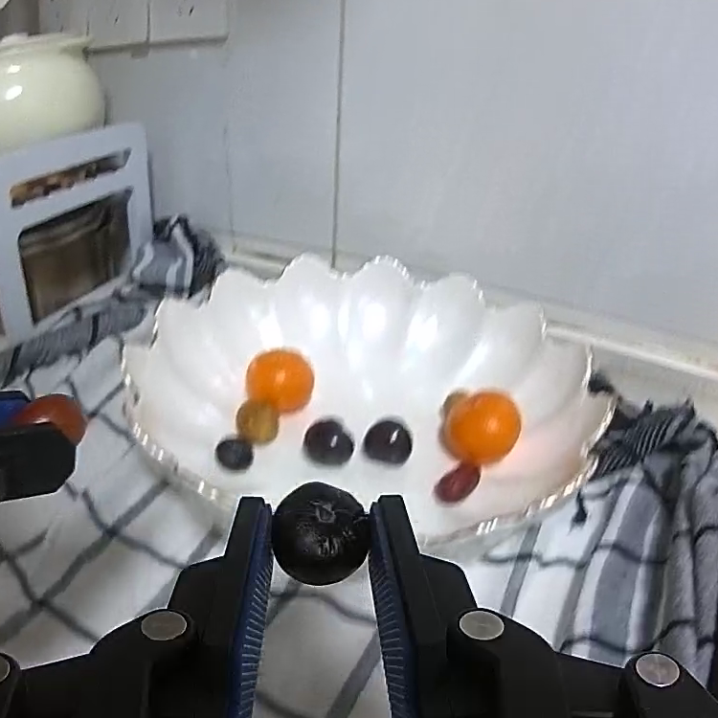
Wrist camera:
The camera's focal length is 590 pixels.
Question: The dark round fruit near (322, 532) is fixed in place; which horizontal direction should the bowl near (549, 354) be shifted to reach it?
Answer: Left

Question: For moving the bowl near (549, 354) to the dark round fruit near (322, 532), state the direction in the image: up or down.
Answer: Down

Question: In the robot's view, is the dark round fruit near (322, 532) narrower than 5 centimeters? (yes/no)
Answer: Yes

